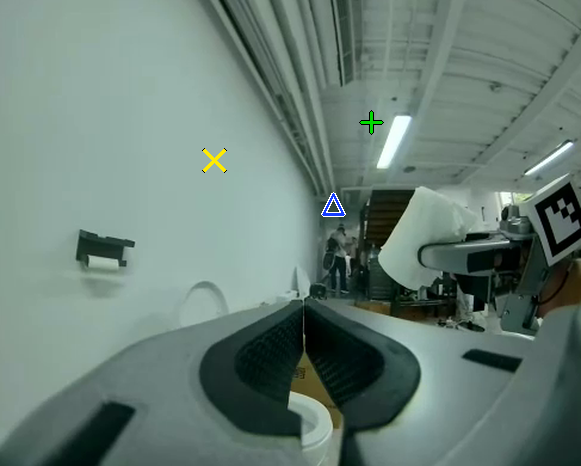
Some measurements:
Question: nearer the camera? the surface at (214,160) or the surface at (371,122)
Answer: The surface at (214,160).

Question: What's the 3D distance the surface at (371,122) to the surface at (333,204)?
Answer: About 2.72 m.

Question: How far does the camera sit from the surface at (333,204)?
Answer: About 4.65 m.

